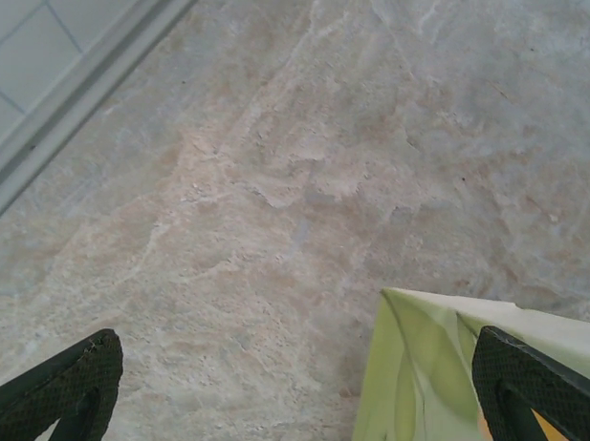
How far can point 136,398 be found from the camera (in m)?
0.249

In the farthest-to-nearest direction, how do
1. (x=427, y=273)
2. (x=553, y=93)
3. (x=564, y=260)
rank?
(x=553, y=93) → (x=564, y=260) → (x=427, y=273)

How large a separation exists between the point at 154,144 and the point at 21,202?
0.326 ft

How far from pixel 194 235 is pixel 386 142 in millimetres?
171

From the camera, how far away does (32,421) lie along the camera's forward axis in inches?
2.56

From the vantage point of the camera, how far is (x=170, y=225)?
0.272 metres

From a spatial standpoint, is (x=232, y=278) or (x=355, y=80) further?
(x=355, y=80)

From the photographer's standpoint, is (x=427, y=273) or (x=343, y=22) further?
(x=343, y=22)

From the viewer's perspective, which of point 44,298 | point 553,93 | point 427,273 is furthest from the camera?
point 553,93

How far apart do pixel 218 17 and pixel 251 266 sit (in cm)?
20.6

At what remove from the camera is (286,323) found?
272mm

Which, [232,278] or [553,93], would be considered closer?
[232,278]

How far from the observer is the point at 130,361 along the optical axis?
0.252m

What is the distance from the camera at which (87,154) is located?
0.271m

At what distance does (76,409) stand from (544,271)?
0.344m

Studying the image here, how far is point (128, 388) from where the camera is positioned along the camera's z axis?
249 mm

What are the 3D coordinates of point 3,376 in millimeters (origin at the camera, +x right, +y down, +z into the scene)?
(-189, 101, 240)

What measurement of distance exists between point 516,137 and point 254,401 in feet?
1.009

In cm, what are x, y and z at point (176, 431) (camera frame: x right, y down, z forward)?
(-8.0, 14.2, 24.9)

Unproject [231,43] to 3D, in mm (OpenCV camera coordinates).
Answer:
(-52, -145, 303)

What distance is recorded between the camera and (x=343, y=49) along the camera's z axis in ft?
1.044

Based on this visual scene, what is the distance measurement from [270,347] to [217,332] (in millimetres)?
39

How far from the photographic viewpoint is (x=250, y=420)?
0.845 feet
